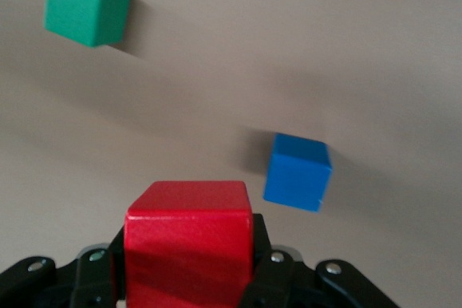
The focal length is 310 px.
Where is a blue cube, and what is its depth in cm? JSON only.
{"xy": [298, 171], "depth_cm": 26.2}
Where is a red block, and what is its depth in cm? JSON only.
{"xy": [188, 240], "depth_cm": 11.9}
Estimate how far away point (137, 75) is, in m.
0.313
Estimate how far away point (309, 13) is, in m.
0.259
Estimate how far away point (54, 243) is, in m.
0.429
